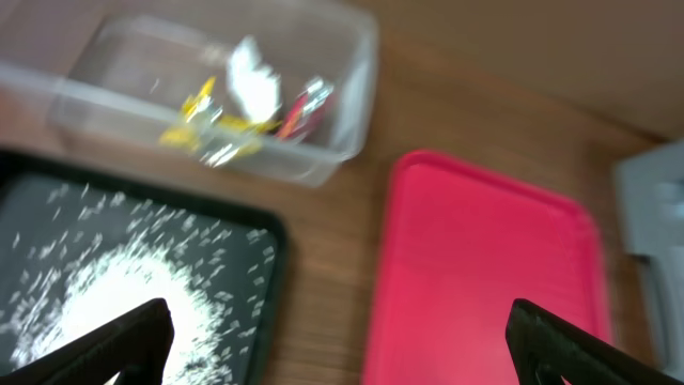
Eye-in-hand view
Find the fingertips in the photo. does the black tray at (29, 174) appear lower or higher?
Higher.

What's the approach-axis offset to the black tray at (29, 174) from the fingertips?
Approximately 22 cm.

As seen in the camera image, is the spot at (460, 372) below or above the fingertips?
Below.

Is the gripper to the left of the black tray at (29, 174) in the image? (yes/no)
No.

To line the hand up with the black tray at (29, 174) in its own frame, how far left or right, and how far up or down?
Left: 28 cm and down: 5 cm.

